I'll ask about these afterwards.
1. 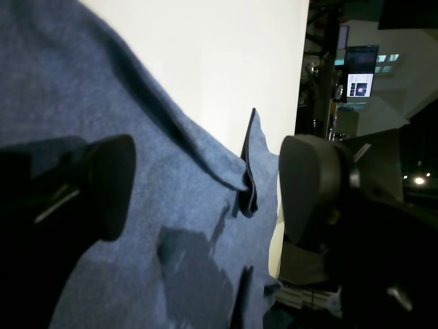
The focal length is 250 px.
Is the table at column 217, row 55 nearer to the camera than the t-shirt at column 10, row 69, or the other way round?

Weighing the t-shirt at column 10, row 69 against the table at column 217, row 55 for camera distance, the nearer is the t-shirt.

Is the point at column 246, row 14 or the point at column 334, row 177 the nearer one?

Of the point at column 246, row 14 and the point at column 334, row 177, nearest the camera position is the point at column 334, row 177.

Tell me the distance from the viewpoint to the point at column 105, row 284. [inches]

The point at column 105, row 284 appears at a camera distance of 5.6 inches.

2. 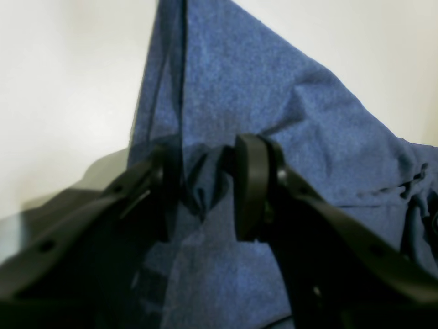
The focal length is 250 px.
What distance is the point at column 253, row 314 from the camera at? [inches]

Measured from the camera, the point at column 253, row 314 is 5.4 inches away.

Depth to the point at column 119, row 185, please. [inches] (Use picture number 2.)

Relative to the camera, the point at column 119, row 185 sits at a depth of 3.3 inches.

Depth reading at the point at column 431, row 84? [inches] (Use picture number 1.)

Measured from the camera, the point at column 431, row 84 is 151.1 inches away.

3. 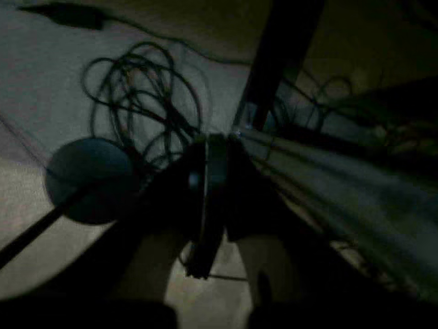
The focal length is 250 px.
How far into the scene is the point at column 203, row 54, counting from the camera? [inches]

Seen from the camera, the point at column 203, row 54 lies at a depth of 14.1 inches.

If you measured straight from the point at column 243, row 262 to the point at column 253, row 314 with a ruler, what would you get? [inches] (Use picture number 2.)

The point at column 243, row 262 and the point at column 253, row 314 sit about 1.3 inches from each other.

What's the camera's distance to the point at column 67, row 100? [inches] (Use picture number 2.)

Looking through the camera, the point at column 67, row 100 is about 4.0 inches away.

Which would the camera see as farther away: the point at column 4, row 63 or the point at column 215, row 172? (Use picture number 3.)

Between the point at column 4, row 63 and the point at column 215, row 172, the more distant from the lens is the point at column 4, row 63.

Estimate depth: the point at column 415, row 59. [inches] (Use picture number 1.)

The distance from the camera to the point at column 415, row 59 comes out to 145.0 inches.

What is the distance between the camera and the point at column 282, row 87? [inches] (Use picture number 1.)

The range from the camera to the point at column 282, row 87 is 21.4 inches.

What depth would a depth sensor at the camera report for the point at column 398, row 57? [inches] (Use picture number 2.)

Measured from the camera, the point at column 398, row 57 is 11.0 inches away.

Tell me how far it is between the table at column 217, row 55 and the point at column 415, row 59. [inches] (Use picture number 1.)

Measured in 3D, the distance from the table at column 217, row 55 to the point at column 415, row 59 is 186.6 inches.

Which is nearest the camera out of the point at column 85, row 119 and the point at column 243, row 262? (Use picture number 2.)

Comparing how far the point at column 85, row 119 and the point at column 243, row 262 are from the camera, the nearer is the point at column 85, row 119.

